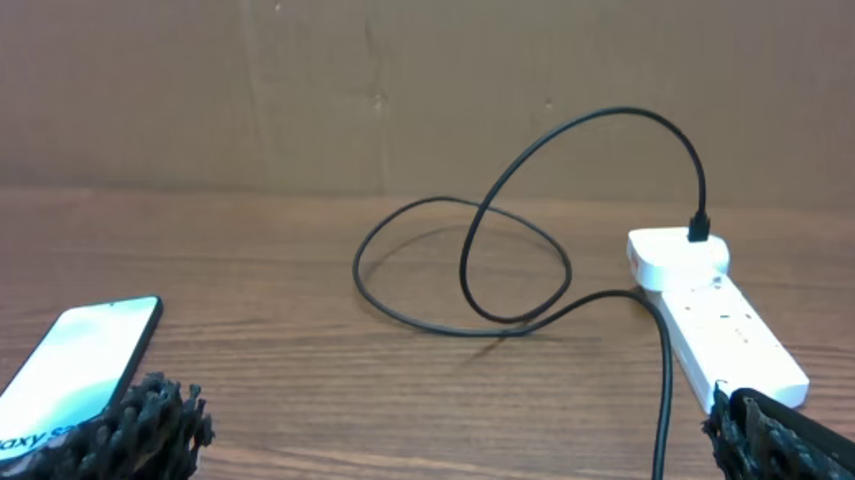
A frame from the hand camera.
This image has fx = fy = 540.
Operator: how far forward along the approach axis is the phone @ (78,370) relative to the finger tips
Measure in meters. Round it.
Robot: 0.21 meters
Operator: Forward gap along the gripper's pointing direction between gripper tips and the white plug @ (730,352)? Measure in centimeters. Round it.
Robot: 21 centimeters
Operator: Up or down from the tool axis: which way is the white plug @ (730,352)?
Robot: down
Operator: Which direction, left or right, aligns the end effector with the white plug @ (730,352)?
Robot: right
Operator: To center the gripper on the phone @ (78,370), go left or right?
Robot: left
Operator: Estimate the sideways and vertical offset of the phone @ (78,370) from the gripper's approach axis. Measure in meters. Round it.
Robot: 0.27 meters left and 0.18 meters down
